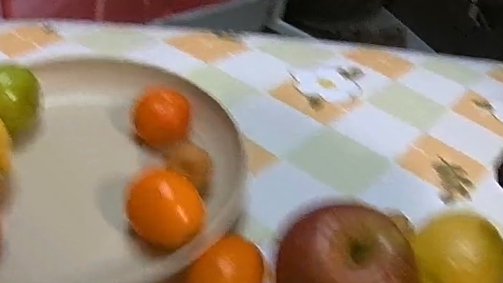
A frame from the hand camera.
I'm curious how wide the small orange at (x=165, y=209) is. I need it in millimeters. Format: JSON
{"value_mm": 40}
Please compare the green fruit at (x=9, y=89) and the apple at (x=344, y=260) and say which is nearer to the camera. Format: JSON
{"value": "apple"}
how far between the small orange at (x=165, y=209) and the green fruit at (x=9, y=89)
I need it in millimeters. Format: JSON
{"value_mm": 129}
